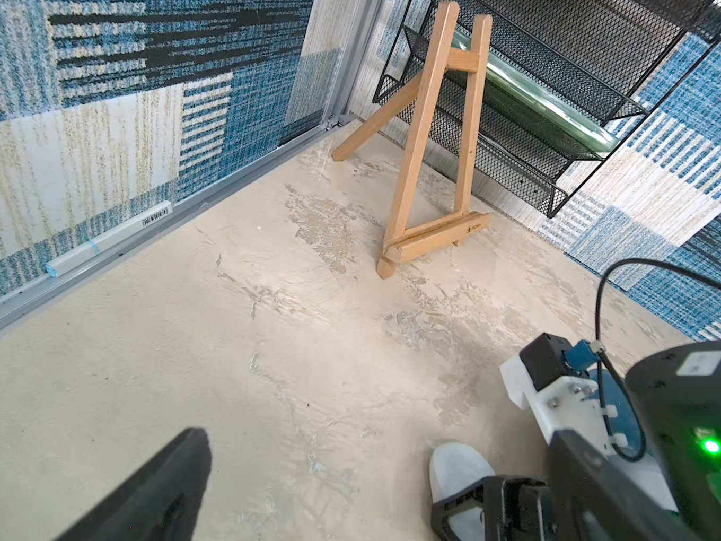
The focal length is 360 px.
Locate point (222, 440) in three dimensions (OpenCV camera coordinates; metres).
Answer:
(-0.095, 0.110, 0.264)

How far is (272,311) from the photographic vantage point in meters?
0.34

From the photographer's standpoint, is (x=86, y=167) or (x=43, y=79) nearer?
(x=43, y=79)

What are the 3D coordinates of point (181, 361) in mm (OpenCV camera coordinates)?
(-135, 64, 287)

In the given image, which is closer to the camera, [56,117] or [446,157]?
[56,117]

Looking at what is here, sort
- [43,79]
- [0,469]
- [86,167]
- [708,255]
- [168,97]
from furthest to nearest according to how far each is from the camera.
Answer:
[708,255] > [168,97] > [86,167] > [43,79] > [0,469]

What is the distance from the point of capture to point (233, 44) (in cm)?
37.2

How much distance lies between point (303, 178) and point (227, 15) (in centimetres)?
18.8

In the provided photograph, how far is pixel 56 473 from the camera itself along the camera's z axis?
22.5 centimetres

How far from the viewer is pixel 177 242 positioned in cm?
34.9

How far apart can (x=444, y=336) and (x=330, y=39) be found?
1.487ft

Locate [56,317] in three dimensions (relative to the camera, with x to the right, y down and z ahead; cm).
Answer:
(-21.9, 3.1, 27.5)

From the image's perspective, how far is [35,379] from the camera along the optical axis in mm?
248

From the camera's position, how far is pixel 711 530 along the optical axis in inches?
4.58

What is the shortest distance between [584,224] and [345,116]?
47.6 cm

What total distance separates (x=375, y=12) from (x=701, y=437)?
0.64 metres

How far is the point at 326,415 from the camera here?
0.30m

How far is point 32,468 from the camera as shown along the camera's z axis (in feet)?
0.73

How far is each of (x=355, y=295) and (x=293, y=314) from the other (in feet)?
0.24

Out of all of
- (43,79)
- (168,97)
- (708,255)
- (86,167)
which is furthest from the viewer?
(708,255)

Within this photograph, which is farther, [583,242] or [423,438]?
[583,242]

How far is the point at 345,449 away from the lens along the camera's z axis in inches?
11.33

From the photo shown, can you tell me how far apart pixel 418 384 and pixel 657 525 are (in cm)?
28.4
